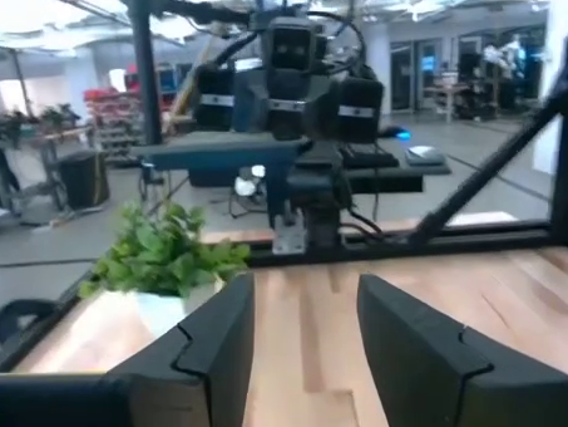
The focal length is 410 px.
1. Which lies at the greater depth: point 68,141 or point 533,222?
point 68,141
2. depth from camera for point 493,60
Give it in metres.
4.08
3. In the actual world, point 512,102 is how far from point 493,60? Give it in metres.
0.47
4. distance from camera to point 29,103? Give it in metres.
3.87
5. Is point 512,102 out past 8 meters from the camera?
nope
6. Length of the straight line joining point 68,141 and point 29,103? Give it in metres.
0.55
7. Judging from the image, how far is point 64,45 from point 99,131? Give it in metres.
0.88
